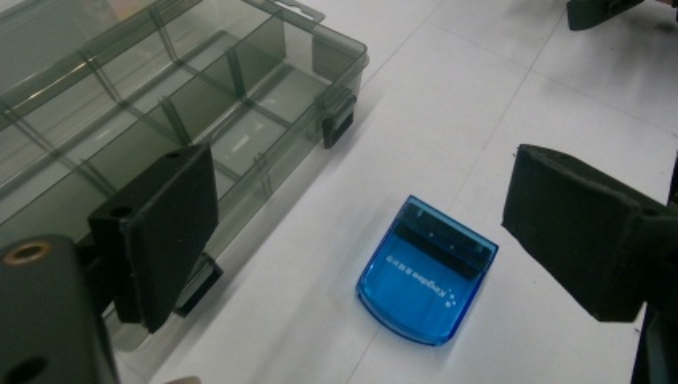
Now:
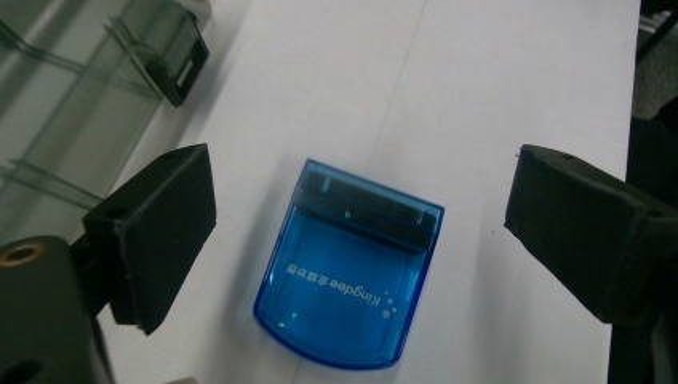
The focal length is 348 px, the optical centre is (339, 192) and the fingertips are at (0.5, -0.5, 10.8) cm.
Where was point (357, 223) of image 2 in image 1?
[437, 241]
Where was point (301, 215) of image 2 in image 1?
[400, 228]
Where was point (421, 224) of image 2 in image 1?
[481, 252]
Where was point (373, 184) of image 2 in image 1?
[451, 220]
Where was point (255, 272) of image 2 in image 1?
[356, 264]
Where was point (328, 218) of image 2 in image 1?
[418, 234]
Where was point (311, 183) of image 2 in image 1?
[410, 209]
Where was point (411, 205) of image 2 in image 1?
[475, 239]
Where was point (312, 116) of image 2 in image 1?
[412, 173]
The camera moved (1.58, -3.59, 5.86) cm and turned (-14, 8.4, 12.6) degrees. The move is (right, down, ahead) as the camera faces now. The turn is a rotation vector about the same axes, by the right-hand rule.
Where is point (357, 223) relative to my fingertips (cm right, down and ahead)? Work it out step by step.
Same point in image 1: (437, 241)
Lens distortion: small
Without the rotation = (437, 241) rotated by (14, -8.4, -12.6) degrees = (383, 139)
Parallax in y = 139 - 223 = -84 px
Pixels from centre = 139 - 192 = -53 px
Depth = (focal length * move down - pixels from centre * move ahead) / parallax = (348 * (-3.59) - (-53) * 5.86) / (-84) = (-1249.32 - (-310.58)) / (-84) = -938.74 / (-84) = 11.2 cm
Right of the camera = (x - centre x) * depth / focal length = (357 - 339) * 11.2 / 348 = 0.6 cm
Down from the camera = (y - centre y) * depth / focal length = (223 - 192) * 11.2 / 348 = 1.0 cm
Offset = (right, down, depth) - fingertips = (0.6, 1.0, 11.2) - (0.5, -0.5, 10.8) = (0.1, 1.5, 0.4) cm
Is that point where the fingertips would close? maybe
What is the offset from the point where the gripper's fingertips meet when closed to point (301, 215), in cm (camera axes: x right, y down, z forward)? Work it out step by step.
Same point in image 1: (400, 228)
Lens distortion: small
Without the rotation = (400, 228) rotated by (14, -8.4, -12.6) degrees = (346, 135)
Parallax in y = 135 - 215 = -80 px
Pixels from centre = 135 - 192 = -57 px
Depth = (focal length * move down - pixels from centre * move ahead) / parallax = (348 * (-3.59) - (-57) * 5.86) / (-80) = (-1249.32 - (-334.02)) / (-80) = -915.3 / (-80) = 11.4 cm
Right of the camera = (x - centre x) * depth / focal length = (301 - 339) * 11.4 / 348 = -1.2 cm
Down from the camera = (y - centre y) * depth / focal length = (215 - 192) * 11.4 / 348 = 0.8 cm
Offset = (right, down, depth) - fingertips = (-1.2, 0.8, 11.4) - (0.5, -0.5, 10.8) = (-1.7, 1.3, 0.6) cm
Is that point where the fingertips would close? maybe
